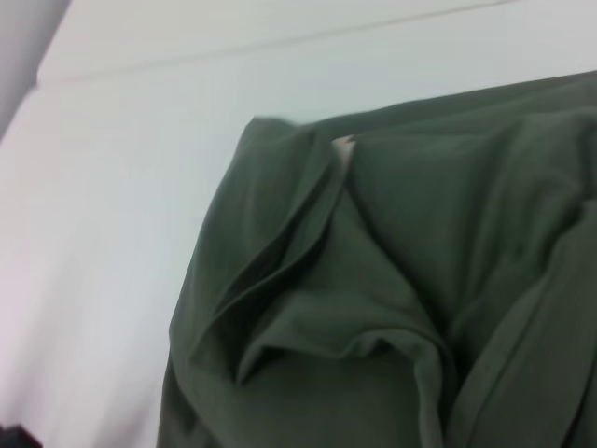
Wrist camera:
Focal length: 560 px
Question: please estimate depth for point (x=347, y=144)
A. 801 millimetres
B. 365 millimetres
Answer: B

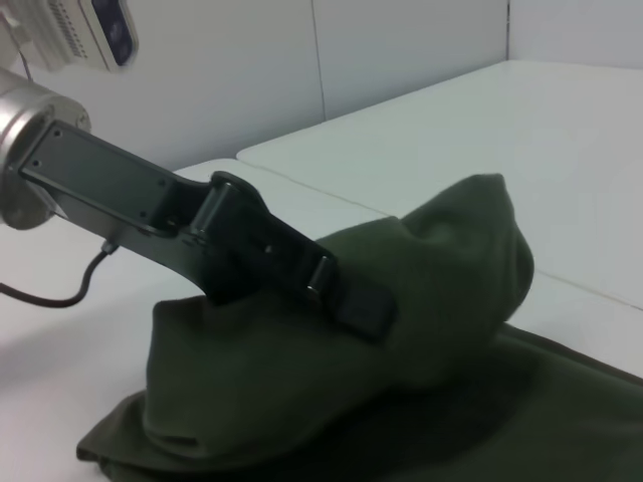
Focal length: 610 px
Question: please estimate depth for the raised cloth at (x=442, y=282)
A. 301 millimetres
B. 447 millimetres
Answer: A

